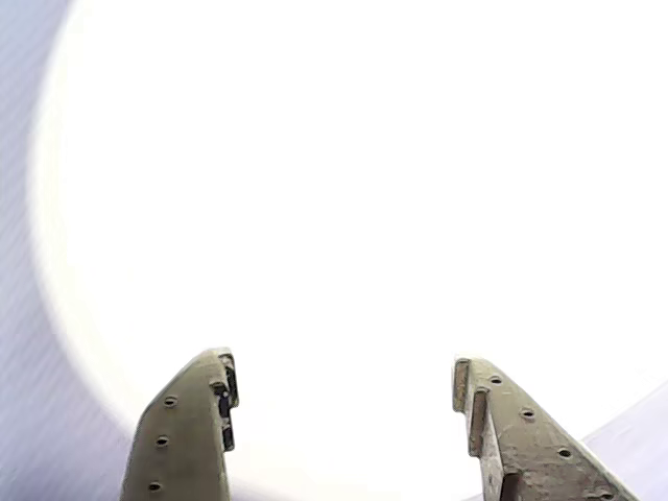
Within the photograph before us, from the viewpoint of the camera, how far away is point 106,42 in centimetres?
23.8

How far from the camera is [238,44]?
0.771 ft

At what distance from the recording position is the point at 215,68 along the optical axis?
236mm

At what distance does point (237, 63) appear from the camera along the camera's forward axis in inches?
9.25
